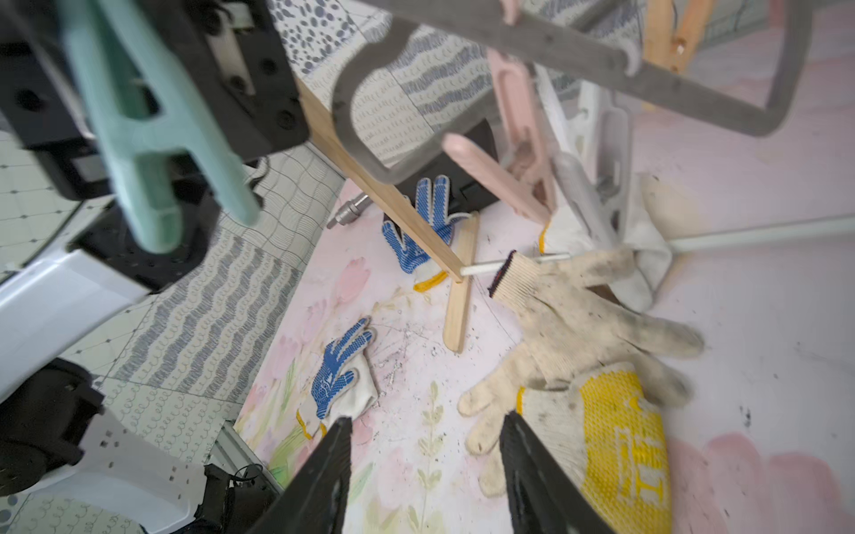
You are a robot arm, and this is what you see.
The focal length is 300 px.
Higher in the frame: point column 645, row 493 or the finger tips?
the finger tips
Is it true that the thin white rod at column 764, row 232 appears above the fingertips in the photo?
yes
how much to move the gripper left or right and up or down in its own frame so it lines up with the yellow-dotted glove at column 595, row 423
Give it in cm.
right 15.1 centimeters, down 15.2 centimeters
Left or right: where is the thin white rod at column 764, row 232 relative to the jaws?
right
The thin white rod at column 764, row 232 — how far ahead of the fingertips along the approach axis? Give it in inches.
7.8 inches
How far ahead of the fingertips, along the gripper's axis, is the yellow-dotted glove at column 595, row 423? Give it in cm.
11.7 centimeters
